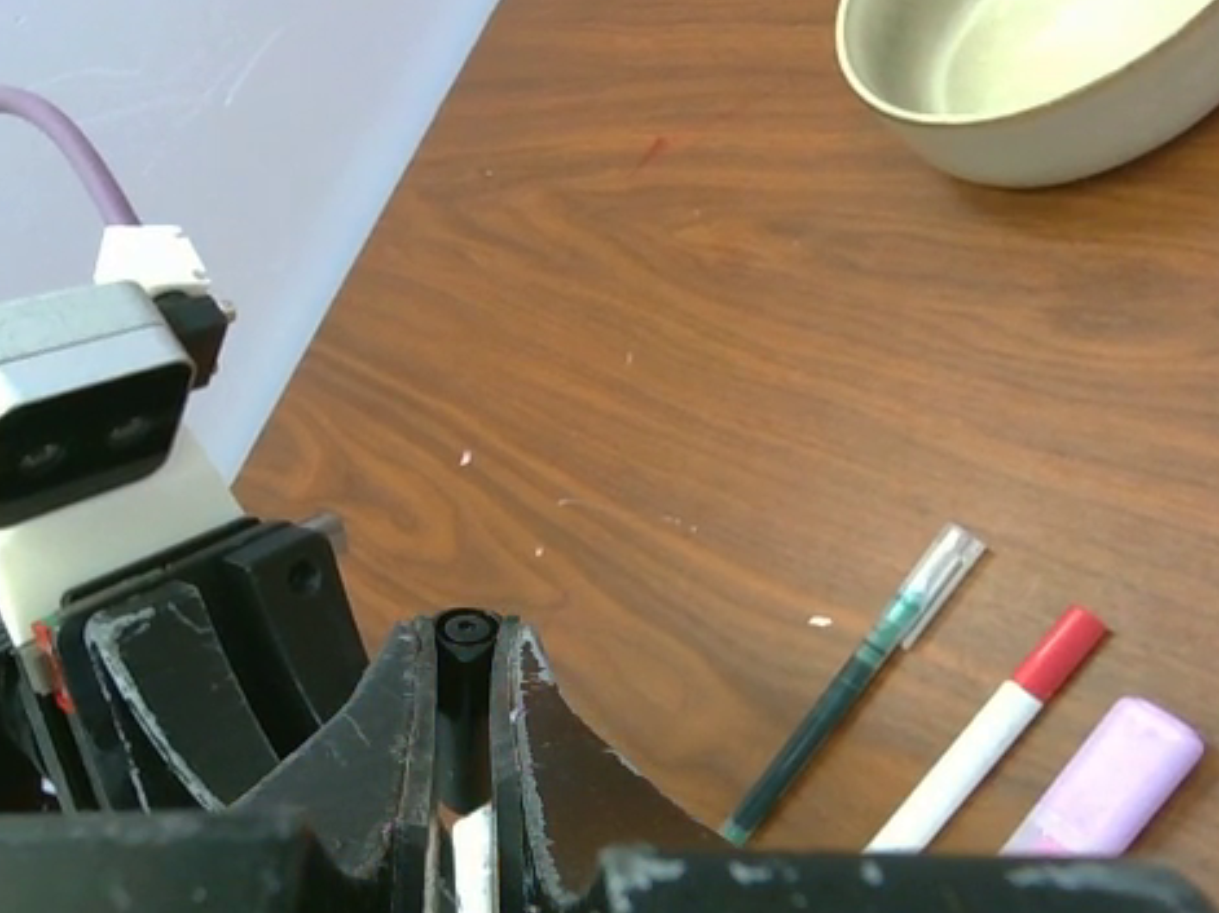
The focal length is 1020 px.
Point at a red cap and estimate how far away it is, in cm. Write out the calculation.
Location: (1080, 629)
Opposite edges: (1028, 689), (1093, 615)
Apparent size = sqrt((1093 - 1028)^2 + (689 - 615)^2) = 98 px
Actual size: about 2.9 cm
Distance = focal length * actual size / apparent size = 1020 * 2.9 / 98 = 30.2 cm
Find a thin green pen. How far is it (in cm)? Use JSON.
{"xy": [953, 552], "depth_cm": 34.2}
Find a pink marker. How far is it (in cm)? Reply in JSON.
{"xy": [1142, 751], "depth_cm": 27.5}
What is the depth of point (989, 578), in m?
0.34
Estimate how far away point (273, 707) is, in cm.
22.4
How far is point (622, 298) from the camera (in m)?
0.51
